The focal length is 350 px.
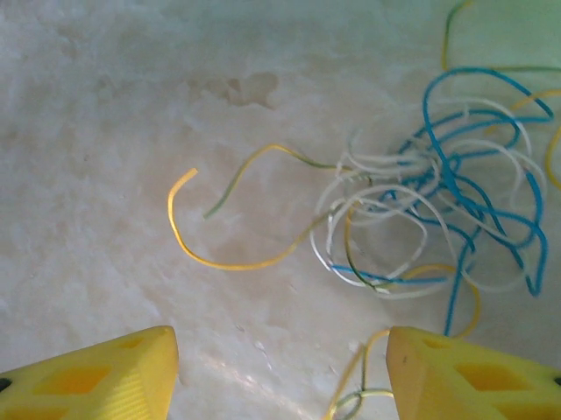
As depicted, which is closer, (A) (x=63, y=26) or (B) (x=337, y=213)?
(B) (x=337, y=213)

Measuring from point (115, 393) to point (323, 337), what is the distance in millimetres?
145

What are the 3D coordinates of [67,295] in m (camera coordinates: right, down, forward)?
(-0.165, 0.063, 0.264)

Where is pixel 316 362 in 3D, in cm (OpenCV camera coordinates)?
(1.9, 8.2, 18.9)

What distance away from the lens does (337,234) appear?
0.652 feet

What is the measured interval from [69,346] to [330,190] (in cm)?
22.3

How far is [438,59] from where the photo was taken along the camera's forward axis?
0.645 ft

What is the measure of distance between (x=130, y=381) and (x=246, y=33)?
0.246m

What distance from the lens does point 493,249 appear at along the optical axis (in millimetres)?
170

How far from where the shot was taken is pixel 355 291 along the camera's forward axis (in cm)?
18.9

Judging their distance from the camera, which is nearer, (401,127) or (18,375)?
(18,375)

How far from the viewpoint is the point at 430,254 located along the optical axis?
17.9cm

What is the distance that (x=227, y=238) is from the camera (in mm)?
224

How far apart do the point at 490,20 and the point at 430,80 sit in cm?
4.5

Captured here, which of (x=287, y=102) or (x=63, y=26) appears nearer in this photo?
(x=287, y=102)

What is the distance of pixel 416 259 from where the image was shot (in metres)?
0.181

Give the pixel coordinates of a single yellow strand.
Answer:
(230, 267)

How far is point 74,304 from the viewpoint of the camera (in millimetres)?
259

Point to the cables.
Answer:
(429,211)
